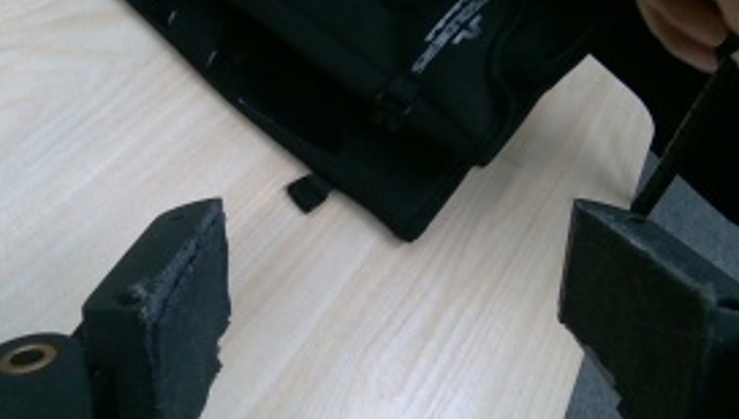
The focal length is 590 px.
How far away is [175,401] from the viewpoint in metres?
0.075

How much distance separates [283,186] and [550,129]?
176mm

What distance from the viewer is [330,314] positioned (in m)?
0.217

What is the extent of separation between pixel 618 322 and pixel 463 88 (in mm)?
151

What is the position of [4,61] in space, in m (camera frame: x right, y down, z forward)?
(-0.131, -0.053, 0.204)

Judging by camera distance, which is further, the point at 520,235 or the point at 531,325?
the point at 520,235

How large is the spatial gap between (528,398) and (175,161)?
0.549 feet

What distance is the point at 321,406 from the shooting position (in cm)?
19.9

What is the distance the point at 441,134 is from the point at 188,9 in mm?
118

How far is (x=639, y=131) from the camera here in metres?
0.386

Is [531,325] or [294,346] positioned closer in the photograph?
[294,346]

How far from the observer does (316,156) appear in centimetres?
23.9

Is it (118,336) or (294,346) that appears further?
(294,346)

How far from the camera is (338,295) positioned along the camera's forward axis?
0.223 meters

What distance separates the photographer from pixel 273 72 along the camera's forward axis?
0.250 metres

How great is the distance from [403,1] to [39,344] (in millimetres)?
198

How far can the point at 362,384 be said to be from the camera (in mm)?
210

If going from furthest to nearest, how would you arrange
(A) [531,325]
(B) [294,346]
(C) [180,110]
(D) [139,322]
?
(A) [531,325]
(C) [180,110]
(B) [294,346]
(D) [139,322]

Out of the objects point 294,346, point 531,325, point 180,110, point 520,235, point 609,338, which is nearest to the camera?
point 609,338

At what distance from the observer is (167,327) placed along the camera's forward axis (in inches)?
2.81

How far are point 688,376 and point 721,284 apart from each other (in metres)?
0.012

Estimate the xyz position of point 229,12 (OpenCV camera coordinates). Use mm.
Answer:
(-60, -84, 248)

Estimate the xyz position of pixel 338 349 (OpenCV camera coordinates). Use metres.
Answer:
(-0.011, 0.050, 0.212)
